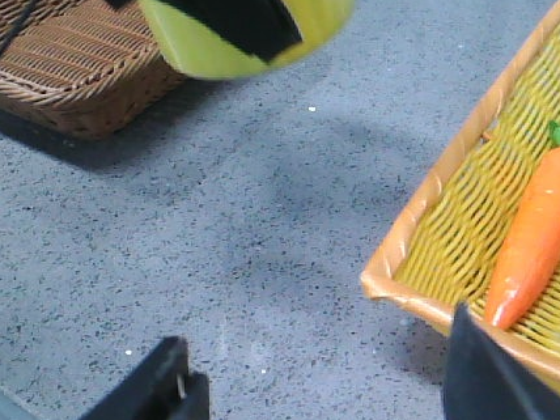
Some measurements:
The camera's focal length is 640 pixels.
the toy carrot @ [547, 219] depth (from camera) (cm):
34.1
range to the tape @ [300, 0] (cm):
29.5
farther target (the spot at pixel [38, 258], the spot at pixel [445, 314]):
spot at pixel [38, 258]
